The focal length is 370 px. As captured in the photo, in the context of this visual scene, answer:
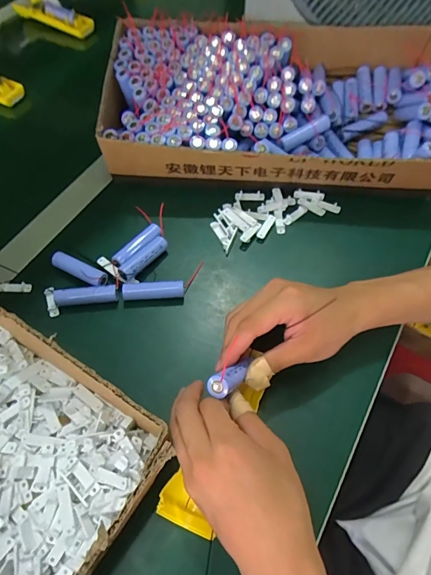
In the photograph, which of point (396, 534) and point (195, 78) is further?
point (195, 78)

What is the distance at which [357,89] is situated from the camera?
52.5cm

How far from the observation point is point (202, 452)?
0.806ft

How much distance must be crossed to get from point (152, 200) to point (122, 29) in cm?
22.7

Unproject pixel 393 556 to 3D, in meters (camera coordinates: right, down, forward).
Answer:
(0.168, 0.254, 0.338)

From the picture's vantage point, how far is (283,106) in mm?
494

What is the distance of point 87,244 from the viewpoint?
448 mm

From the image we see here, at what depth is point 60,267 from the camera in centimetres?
41.7

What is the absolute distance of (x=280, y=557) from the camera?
22.5cm

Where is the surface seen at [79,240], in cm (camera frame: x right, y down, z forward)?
(-16.3, -5.5, 44.9)

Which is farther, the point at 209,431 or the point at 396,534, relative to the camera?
the point at 396,534

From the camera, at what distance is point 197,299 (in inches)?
16.09

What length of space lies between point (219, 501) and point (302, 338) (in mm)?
145

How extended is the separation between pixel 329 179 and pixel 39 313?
1.205ft

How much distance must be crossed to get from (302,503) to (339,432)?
0.105 meters

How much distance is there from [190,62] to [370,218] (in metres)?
0.299

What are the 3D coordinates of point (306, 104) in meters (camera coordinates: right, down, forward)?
(0.118, -0.238, 0.510)

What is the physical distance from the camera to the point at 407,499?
1.207 feet

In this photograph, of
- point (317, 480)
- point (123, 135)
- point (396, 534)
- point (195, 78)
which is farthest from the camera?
point (195, 78)

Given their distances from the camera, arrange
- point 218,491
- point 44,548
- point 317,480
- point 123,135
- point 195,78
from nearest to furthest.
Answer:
point 218,491 < point 44,548 < point 317,480 < point 123,135 < point 195,78

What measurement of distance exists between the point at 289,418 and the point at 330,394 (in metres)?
0.045

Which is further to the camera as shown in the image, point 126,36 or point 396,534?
point 126,36

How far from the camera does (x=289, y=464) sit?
262 millimetres
